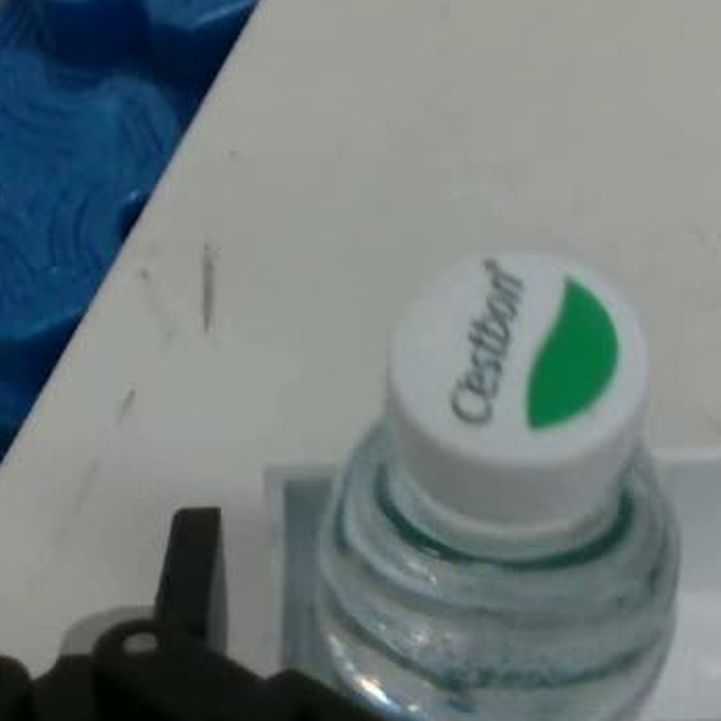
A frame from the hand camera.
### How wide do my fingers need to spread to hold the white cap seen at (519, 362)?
about 3.0 cm

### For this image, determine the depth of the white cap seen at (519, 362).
about 14.8 cm

